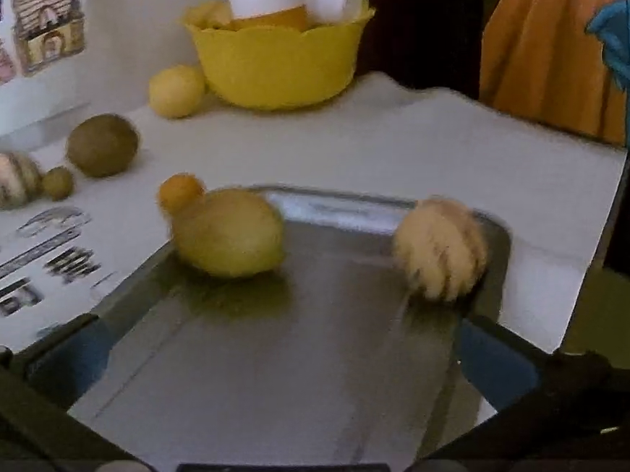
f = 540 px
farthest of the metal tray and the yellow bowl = the yellow bowl
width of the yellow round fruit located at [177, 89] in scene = 66 mm
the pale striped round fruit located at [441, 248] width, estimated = 51 mm
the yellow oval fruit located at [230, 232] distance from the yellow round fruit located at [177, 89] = 296 mm
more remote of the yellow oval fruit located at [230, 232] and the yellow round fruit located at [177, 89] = the yellow round fruit
